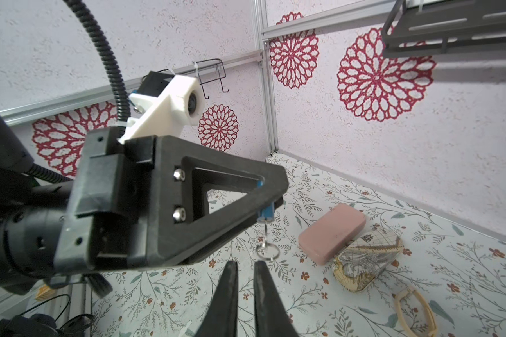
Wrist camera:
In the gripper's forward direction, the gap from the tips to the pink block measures 24 centimeters.
